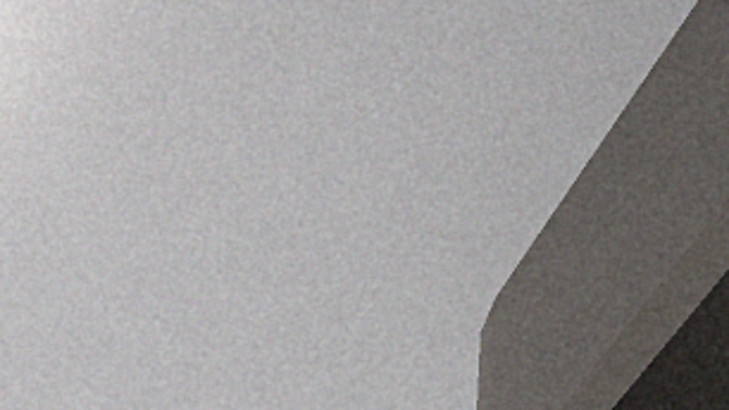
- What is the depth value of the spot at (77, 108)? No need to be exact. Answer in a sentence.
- In camera coordinates, the spot at (77, 108) has a depth of 21 cm.
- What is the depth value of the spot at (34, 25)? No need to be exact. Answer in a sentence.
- In camera coordinates, the spot at (34, 25) has a depth of 20 cm.
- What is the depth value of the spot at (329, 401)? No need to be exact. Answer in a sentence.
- In camera coordinates, the spot at (329, 401) has a depth of 25 cm.
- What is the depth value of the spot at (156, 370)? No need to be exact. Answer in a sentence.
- In camera coordinates, the spot at (156, 370) has a depth of 25 cm.
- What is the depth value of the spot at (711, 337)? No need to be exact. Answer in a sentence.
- In camera coordinates, the spot at (711, 337) has a depth of 22 cm.
